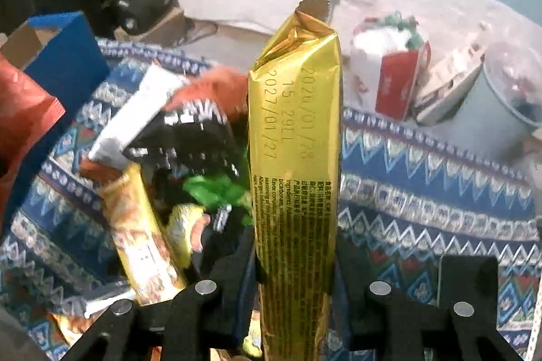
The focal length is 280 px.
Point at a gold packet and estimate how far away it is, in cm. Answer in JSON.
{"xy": [296, 93], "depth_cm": 8.0}
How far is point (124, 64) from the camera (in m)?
0.328
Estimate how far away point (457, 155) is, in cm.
28.9
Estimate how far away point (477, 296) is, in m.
0.217
